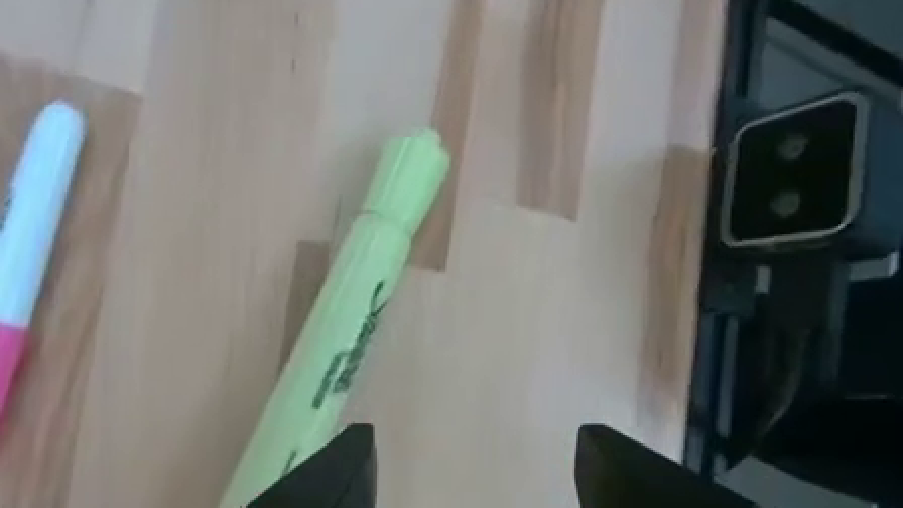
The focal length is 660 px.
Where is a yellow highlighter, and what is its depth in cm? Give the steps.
Location: (345, 343)
Edge pixels: (307, 320), (368, 346)
Apparent size = √((368 − 307)² + (346 − 320)²) = 66 px
Actual size ≈ 1.6 cm
Distance from the camera = focal length × actual size / apparent size = 660 × 1.6 / 66 = 16.0 cm
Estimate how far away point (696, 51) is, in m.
0.23
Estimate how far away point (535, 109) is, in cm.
20.2
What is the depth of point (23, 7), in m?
0.15
